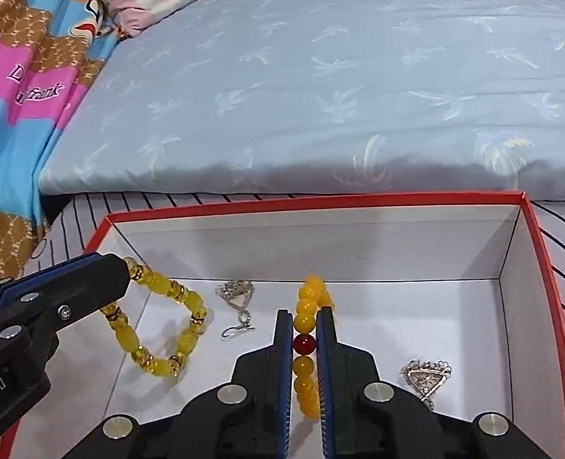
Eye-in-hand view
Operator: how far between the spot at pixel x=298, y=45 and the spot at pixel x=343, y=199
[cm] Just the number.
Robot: 28.5
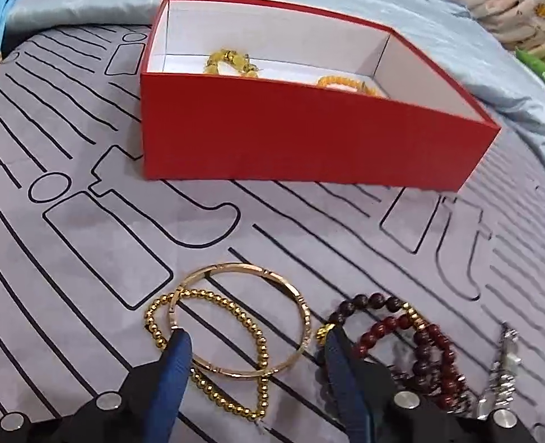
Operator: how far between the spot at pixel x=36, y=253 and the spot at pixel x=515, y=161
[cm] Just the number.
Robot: 44.7
